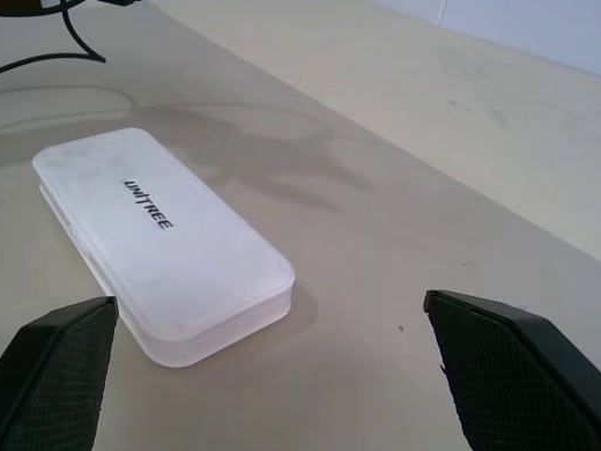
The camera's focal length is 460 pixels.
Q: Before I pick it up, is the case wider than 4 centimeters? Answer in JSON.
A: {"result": true}
